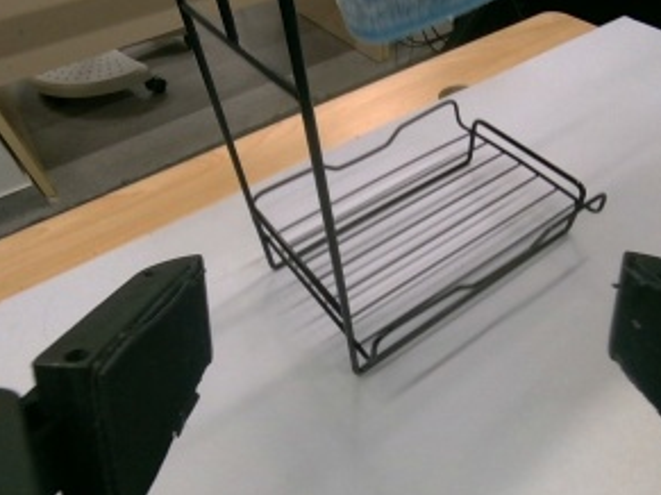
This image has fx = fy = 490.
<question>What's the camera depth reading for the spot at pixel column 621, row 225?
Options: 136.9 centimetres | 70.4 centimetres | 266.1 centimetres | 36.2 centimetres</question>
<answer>36.2 centimetres</answer>
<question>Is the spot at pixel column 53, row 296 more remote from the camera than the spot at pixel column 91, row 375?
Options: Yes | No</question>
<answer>Yes</answer>
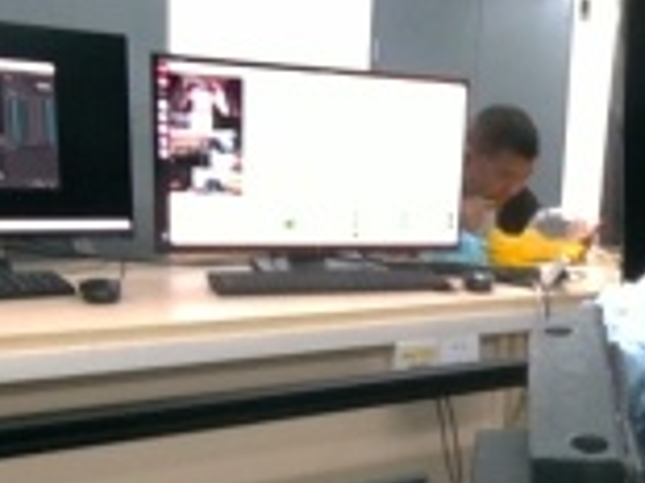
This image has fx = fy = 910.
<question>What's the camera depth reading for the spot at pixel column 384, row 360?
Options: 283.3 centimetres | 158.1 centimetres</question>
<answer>158.1 centimetres</answer>
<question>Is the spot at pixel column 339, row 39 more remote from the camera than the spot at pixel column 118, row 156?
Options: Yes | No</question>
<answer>Yes</answer>
